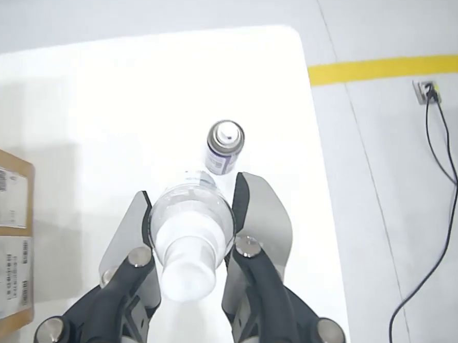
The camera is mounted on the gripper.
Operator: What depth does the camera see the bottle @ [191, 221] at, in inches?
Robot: The camera sees the bottle @ [191, 221] at a depth of 3.5 inches.
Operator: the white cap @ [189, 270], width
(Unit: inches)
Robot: The span of the white cap @ [189, 270] from edge to edge is 0.6 inches.
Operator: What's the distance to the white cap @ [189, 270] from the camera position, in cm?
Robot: The range from the camera to the white cap @ [189, 270] is 7.5 centimetres.
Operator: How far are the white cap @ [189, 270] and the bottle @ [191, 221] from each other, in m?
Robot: The white cap @ [189, 270] and the bottle @ [191, 221] are 0.018 metres apart.
